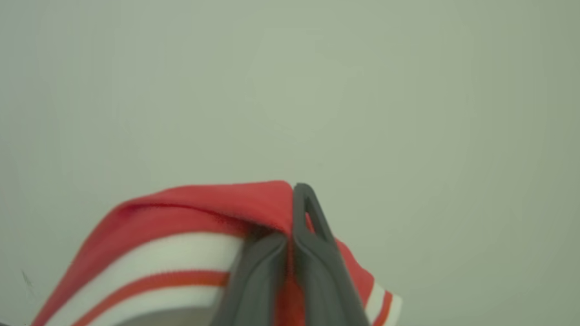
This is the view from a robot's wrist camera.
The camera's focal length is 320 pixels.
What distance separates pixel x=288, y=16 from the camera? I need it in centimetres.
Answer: Roughly 51.0 centimetres.
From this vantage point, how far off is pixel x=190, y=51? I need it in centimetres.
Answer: Roughly 52.2 centimetres.
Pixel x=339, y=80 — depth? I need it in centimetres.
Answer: Roughly 53.1 centimetres.
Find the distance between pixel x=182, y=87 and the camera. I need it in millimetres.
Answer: Roughly 536 millimetres.
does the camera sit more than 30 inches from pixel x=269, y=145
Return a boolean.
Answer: False
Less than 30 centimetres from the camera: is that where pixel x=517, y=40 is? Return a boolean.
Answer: False
